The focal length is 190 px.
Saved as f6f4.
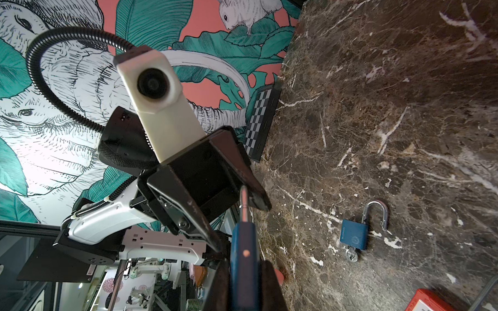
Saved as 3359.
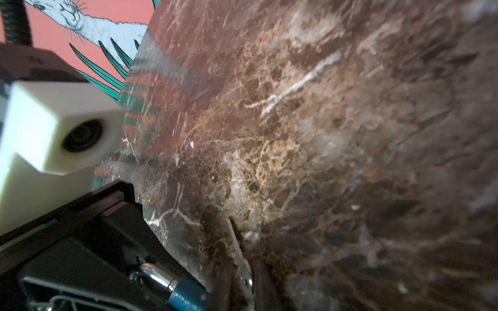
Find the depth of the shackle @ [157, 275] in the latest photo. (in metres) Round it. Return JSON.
{"result_m": 0.10}
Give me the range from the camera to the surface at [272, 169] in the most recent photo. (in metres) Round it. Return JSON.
{"result_m": 0.10}
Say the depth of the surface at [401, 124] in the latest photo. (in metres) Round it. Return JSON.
{"result_m": 0.07}
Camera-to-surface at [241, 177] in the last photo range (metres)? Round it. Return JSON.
{"result_m": 0.12}
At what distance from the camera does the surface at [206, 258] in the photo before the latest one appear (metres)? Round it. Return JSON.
{"result_m": 0.46}
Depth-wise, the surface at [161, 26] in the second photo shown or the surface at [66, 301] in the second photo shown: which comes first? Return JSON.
{"result": "surface at [66, 301] in the second photo shown"}
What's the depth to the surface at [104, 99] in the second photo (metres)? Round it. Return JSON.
{"result_m": 0.09}
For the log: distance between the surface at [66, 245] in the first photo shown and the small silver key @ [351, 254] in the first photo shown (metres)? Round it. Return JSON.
{"result_m": 0.48}
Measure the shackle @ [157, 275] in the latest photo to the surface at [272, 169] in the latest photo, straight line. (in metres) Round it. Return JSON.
{"result_m": 0.08}
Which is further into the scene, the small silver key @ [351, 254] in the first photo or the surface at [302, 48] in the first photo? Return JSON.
{"result": "surface at [302, 48] in the first photo"}
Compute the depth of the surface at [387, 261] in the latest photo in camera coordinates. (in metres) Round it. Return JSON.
{"result_m": 0.06}
